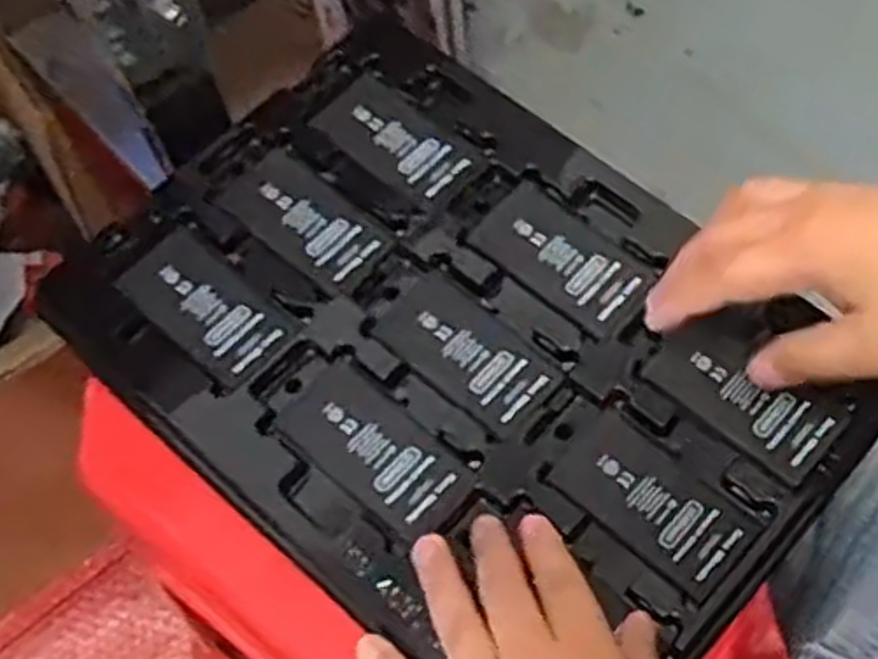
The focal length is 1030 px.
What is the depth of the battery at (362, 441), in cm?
45.1
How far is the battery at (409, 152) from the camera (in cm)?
51.5
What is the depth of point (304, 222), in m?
0.50
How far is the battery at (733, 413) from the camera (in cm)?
45.0
